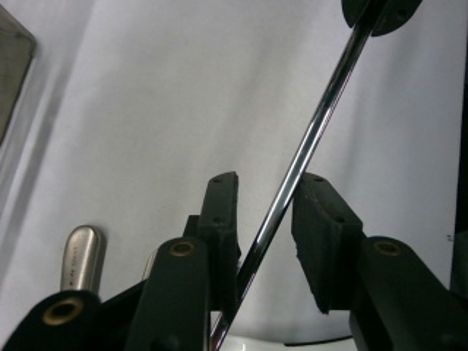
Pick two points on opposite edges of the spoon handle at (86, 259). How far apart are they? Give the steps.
Real span ~ 1.9 cm
Edges: (63, 256), (102, 261)
Span in the image = sqrt((102 - 63)**2 + (261 - 256)**2) = 39 px
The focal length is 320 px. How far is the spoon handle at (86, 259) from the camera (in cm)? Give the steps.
Distance from the camera = focal length * real span / span in the image = 320 * 1.9 / 39 = 15.6 cm
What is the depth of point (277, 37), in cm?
18.1
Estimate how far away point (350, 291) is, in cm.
7.6
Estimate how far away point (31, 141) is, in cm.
17.6
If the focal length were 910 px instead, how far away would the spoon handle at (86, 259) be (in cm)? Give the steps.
Distance from the camera = focal length * real span / span in the image = 910 * 1.9 / 39 = 44.3 cm
